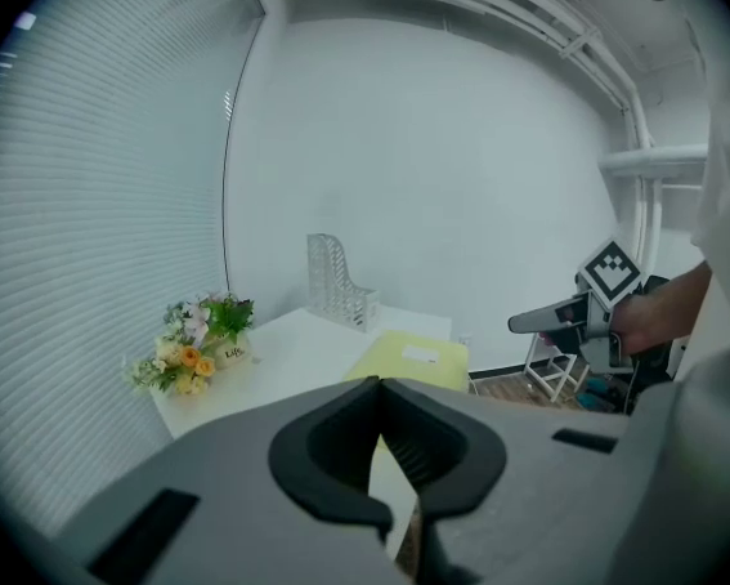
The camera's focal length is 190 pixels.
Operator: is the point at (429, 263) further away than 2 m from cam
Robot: no
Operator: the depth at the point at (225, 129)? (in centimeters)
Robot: roughly 63.6 cm
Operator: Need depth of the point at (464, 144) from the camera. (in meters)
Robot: roughly 0.903 m
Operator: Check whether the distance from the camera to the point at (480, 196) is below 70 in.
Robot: yes
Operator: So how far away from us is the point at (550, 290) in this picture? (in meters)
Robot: roughly 1.139 m
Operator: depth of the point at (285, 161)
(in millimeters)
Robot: roughly 937 mm
